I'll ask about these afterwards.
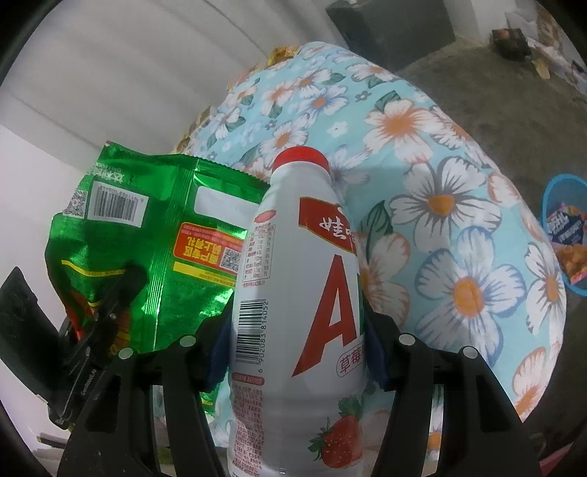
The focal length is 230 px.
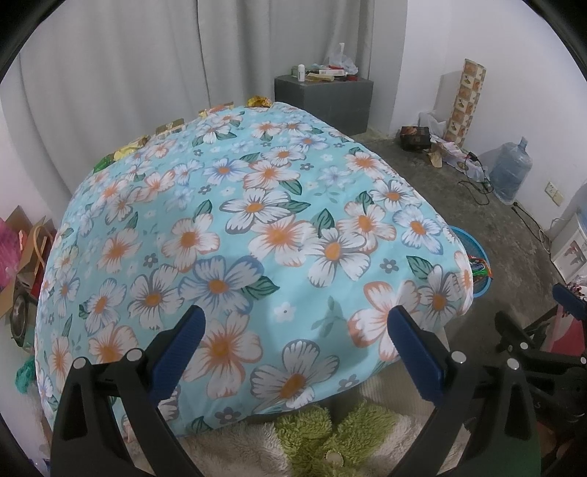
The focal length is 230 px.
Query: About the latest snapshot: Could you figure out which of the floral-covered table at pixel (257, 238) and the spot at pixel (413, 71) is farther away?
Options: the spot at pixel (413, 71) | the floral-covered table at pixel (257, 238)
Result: the spot at pixel (413, 71)
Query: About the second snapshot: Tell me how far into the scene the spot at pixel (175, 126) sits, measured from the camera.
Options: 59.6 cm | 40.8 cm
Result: 40.8 cm
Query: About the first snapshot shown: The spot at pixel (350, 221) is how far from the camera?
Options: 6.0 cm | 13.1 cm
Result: 13.1 cm
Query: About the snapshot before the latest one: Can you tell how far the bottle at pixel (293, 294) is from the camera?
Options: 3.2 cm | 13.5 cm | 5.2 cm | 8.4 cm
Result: 8.4 cm
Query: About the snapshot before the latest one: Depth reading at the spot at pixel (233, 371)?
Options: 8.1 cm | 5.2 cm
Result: 8.1 cm
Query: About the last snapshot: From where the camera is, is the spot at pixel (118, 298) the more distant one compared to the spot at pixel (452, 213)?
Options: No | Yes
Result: No
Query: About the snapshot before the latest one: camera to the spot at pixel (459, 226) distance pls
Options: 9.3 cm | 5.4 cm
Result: 9.3 cm
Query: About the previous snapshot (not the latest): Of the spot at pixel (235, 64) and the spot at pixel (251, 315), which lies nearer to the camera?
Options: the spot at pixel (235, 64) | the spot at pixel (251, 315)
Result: the spot at pixel (251, 315)
